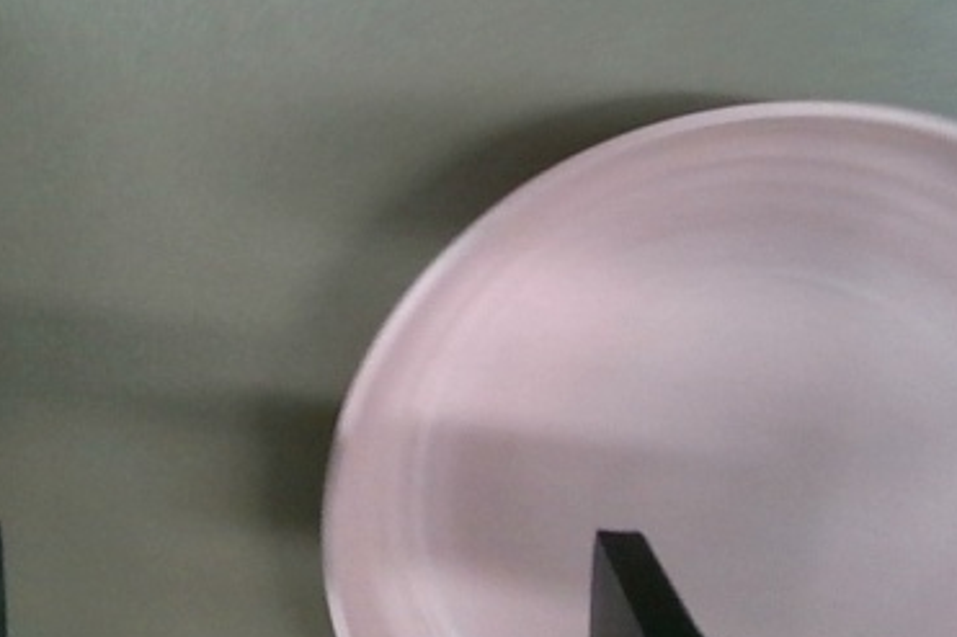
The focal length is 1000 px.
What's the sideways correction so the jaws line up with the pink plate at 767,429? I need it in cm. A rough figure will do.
Around 11 cm to the right.
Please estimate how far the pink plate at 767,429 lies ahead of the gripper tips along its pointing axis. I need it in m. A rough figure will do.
About 0.07 m, forward only.
